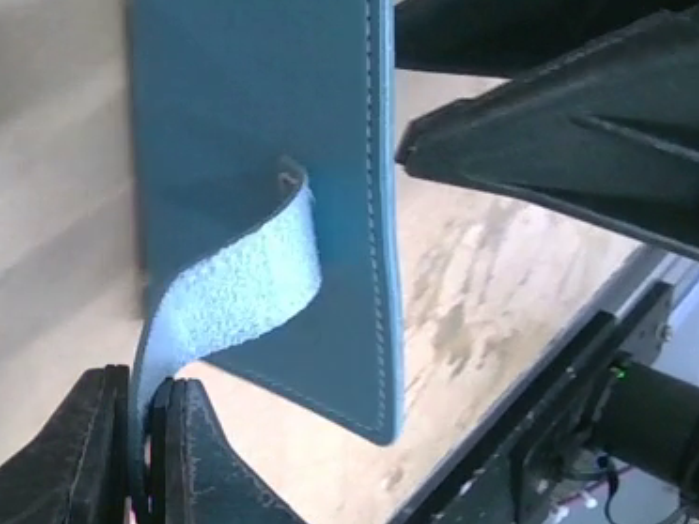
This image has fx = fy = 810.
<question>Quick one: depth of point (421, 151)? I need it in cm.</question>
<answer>Somewhere near 18.8 cm.</answer>
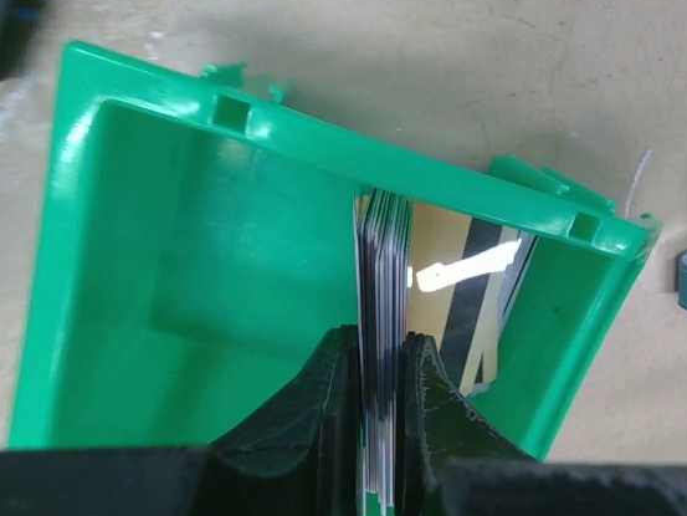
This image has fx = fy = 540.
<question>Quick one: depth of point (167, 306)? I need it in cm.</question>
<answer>Somewhere near 22.1 cm.</answer>
